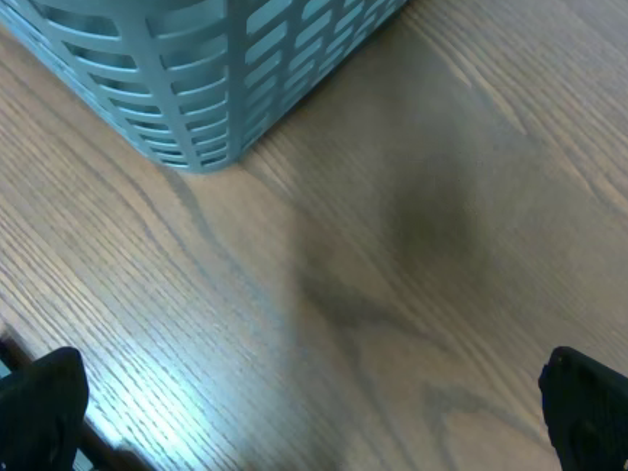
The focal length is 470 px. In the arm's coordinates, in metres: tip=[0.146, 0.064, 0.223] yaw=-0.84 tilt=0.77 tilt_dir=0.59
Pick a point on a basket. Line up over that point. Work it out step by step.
Basket: pixel (189, 36)
Spot straight below the gripper: (263, 364)
Gap right in the picture ~ -0.037 m
Gap up in the picture ~ 0.106 m
Picture right, in the arm's axes = (cos(yaw), sin(yaw)) = (cos(-0.84), sin(-0.84)) = (0.667, -0.745)
Picture up, in the arm's axes = (-sin(yaw), cos(yaw)) = (0.745, 0.667)
Move = gap right * picture right + gap up * picture up = -0.037 * (0.667, -0.745) + 0.106 * (0.745, 0.667) = (0.054, 0.098) m
Goal = tip + move = (0.146, 0.064) + (0.054, 0.098) = (0.200, 0.162) m
Distance to move = sqrt(0.054**2 + 0.098**2) = 0.112 m
Lined up before moving (within 0.02 m)? 0.112 >= 0.02, so no
